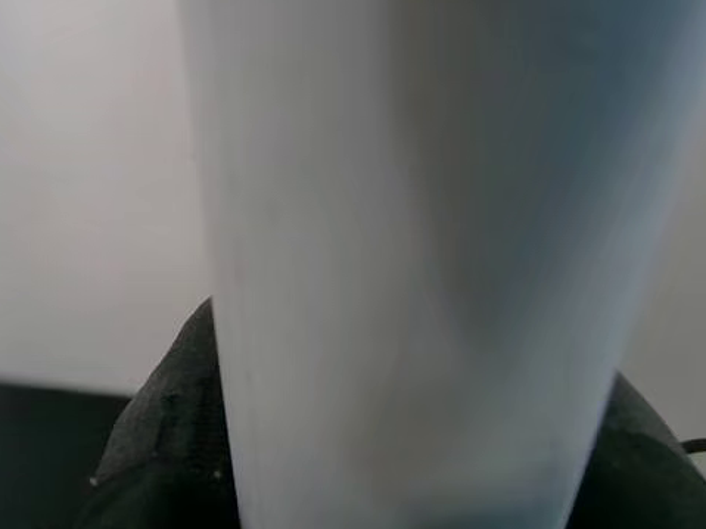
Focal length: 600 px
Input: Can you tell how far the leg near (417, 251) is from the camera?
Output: ~0.055 metres.
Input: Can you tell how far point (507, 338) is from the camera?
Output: ~0.059 metres.
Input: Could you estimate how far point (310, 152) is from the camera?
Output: ~0.084 metres.
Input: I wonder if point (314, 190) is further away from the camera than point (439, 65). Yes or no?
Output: Yes.
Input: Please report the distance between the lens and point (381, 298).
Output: ~0.057 metres.
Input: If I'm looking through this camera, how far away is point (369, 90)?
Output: ~0.053 metres.
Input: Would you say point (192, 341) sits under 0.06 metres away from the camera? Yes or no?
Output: No.
